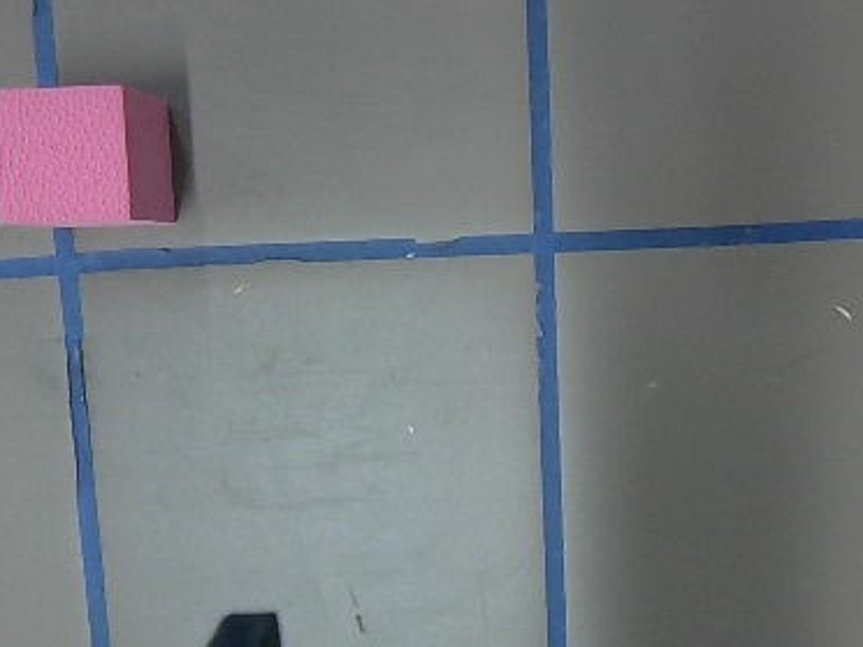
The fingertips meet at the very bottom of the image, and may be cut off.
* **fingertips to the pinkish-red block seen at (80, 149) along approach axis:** 33.1cm
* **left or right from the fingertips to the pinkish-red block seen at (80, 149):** Left
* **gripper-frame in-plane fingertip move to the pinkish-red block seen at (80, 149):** 21.6cm left; 6.6cm up
